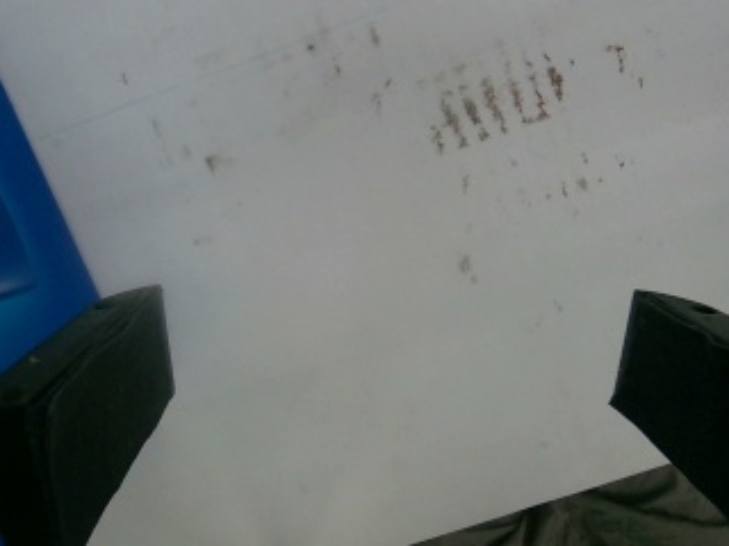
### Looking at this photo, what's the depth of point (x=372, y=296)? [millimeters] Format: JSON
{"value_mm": 274}

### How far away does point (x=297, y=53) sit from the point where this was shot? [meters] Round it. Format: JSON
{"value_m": 0.24}

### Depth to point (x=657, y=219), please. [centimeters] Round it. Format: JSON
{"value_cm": 28}

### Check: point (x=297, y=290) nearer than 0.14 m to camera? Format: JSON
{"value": false}

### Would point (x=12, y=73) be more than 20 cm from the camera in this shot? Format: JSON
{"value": true}

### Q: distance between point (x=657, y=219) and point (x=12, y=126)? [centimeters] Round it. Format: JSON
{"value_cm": 34}

